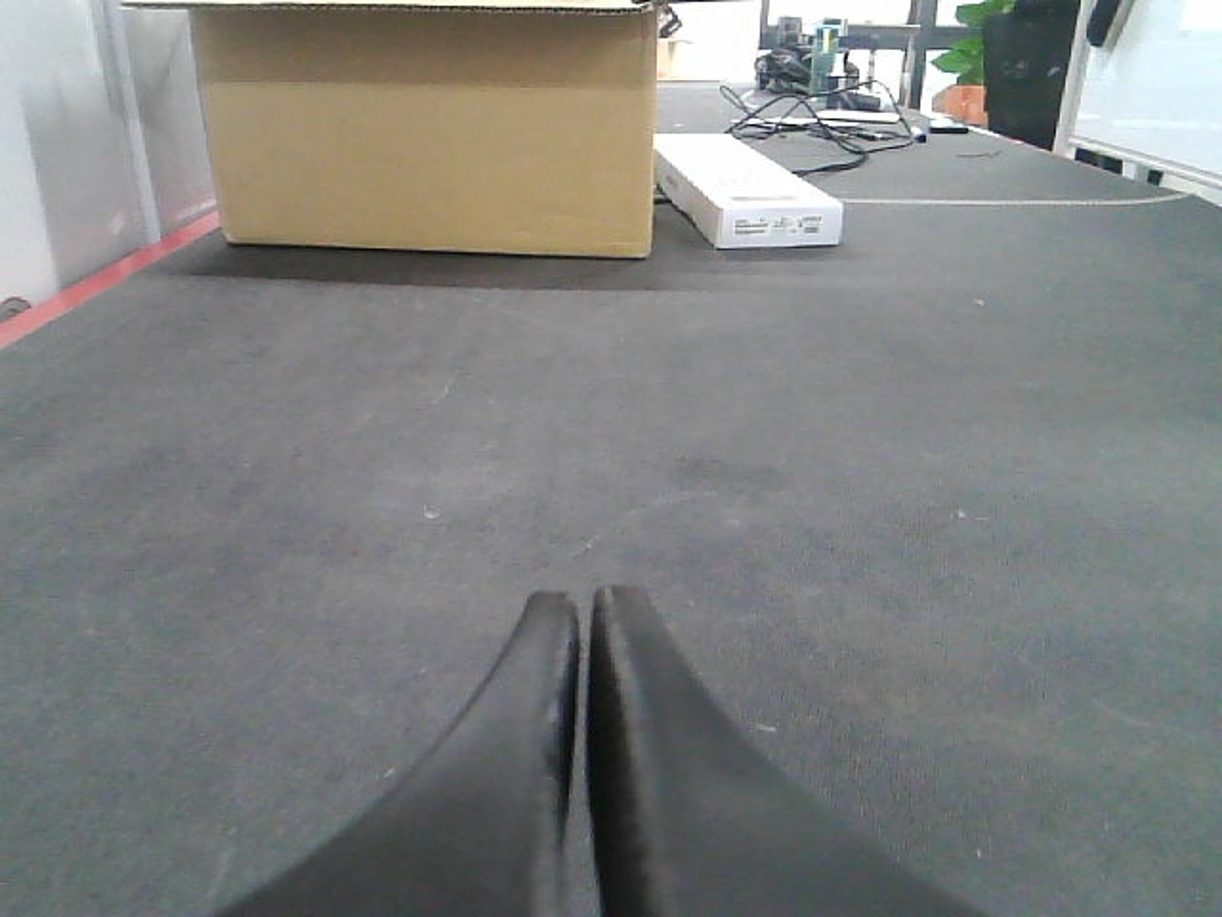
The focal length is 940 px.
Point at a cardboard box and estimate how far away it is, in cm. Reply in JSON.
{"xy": [428, 123], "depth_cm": 94.2}
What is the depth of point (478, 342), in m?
0.746
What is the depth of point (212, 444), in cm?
57.1
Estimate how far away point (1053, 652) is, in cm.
39.4
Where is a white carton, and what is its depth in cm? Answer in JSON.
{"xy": [747, 191], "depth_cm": 109.5}
